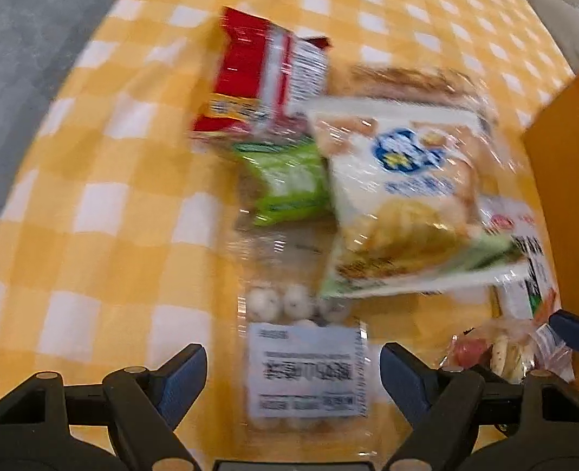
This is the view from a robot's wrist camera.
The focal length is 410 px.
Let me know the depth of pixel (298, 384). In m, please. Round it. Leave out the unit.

0.16

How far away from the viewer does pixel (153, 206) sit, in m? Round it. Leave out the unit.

0.20

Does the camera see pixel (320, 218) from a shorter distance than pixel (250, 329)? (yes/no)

no

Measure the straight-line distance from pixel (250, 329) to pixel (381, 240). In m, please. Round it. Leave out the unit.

0.07

